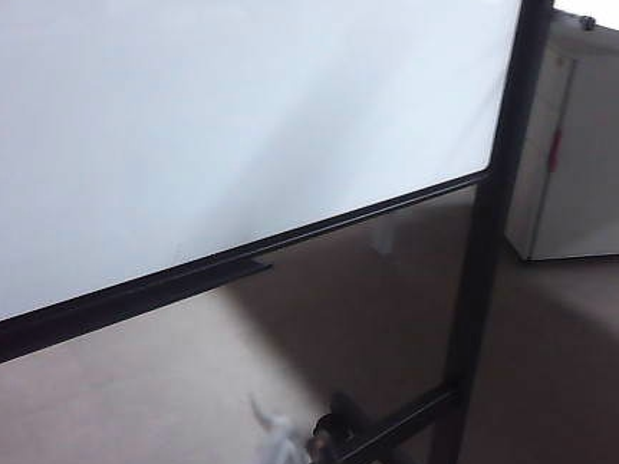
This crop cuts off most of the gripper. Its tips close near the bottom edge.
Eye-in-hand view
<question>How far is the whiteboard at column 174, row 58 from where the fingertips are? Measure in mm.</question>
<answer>395 mm</answer>
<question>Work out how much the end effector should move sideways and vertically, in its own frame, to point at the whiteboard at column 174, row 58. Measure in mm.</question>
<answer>left by 126 mm and down by 54 mm</answer>
